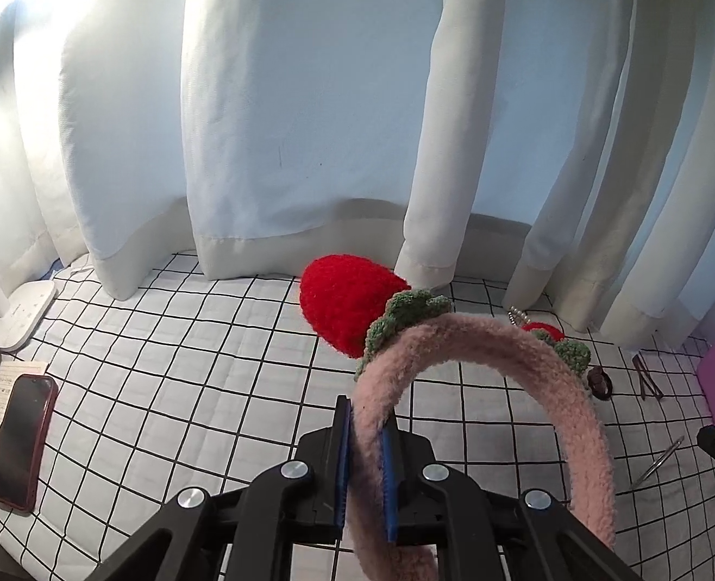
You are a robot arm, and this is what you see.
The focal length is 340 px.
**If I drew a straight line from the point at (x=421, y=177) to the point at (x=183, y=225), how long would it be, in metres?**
0.318 m

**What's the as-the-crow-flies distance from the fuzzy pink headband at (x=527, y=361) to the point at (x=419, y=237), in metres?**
0.177 m

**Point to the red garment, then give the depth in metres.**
not found

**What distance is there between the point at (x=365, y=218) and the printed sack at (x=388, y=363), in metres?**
not in this picture

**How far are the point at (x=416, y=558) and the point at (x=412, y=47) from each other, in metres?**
0.344 m

